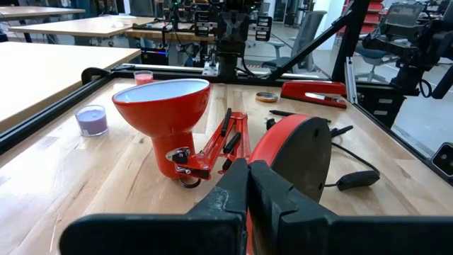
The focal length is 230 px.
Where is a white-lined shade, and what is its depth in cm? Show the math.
Position in the image: (170, 88)
Opposite edges: (114, 97), (208, 83)
Apparent size = √((208 - 114)² + (97 - 83)²) = 95 px
Physical size ≈ 11.3 cm
Depth = focal length · physical size / apparent size = 230 · 11.3 / 95 = 27.4 cm
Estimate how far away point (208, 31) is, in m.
0.563
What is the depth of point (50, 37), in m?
2.013
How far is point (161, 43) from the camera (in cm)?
215.3
